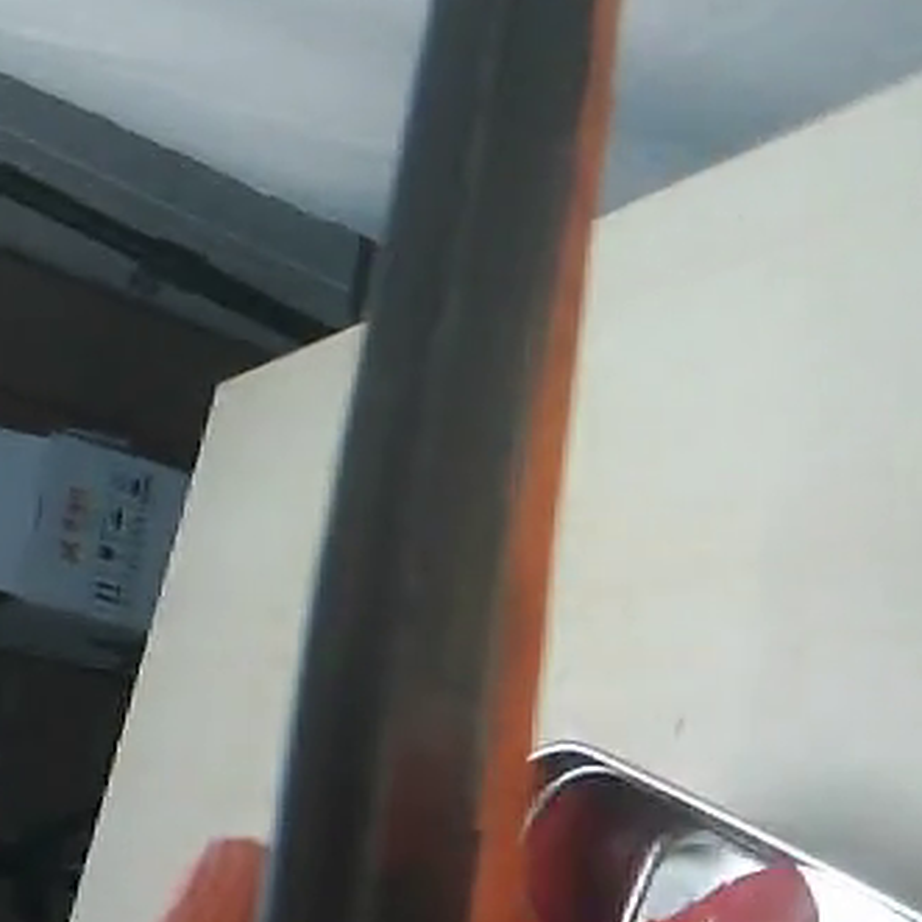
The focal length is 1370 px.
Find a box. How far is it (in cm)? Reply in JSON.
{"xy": [59, 519], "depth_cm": 163.6}
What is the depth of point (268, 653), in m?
0.768
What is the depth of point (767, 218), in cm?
52.3
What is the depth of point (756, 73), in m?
0.604
